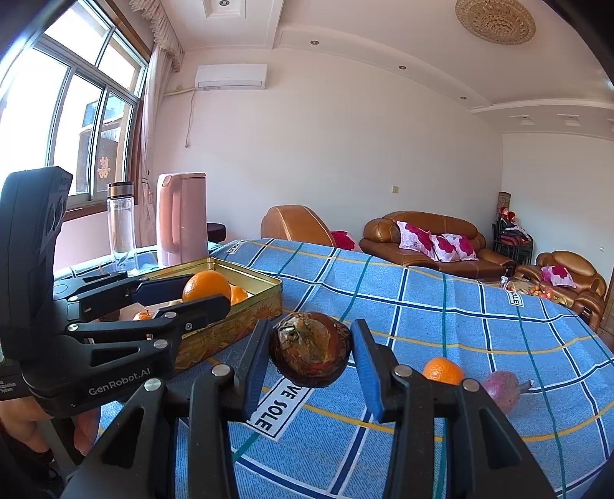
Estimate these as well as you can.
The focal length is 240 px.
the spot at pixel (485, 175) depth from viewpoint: 297.4 centimeters
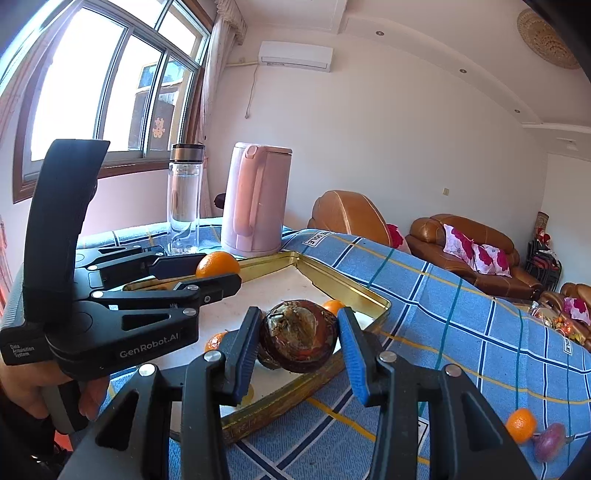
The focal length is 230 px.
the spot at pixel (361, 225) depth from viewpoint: 125.9 centimeters
